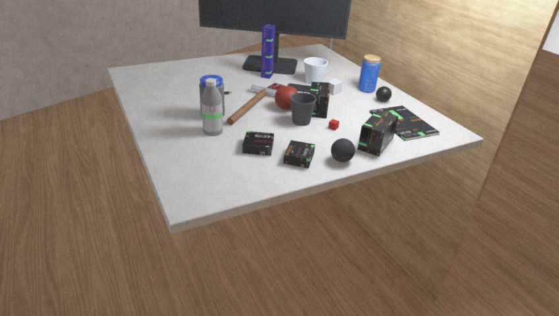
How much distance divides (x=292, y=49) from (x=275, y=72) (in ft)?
1.077

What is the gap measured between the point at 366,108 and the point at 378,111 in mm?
195

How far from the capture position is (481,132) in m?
1.377

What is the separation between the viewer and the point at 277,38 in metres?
1.662

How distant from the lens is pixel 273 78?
5.287ft

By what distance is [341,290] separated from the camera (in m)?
1.798

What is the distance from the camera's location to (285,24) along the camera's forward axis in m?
1.618

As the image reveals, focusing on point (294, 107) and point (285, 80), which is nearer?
point (294, 107)

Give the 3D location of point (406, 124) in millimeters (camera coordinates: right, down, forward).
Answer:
(412, -108, 1319)

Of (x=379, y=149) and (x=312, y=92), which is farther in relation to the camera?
(x=312, y=92)

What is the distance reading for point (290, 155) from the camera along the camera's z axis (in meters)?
1.093

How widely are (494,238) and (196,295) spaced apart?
1.537 m

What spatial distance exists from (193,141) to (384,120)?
55.9cm

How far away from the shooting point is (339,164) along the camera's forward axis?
1122 millimetres

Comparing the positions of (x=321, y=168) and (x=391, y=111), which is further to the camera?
(x=391, y=111)

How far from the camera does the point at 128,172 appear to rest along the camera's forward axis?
2.446 m

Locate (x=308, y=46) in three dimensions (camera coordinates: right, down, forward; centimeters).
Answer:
(13.9, -54.0, 196.3)
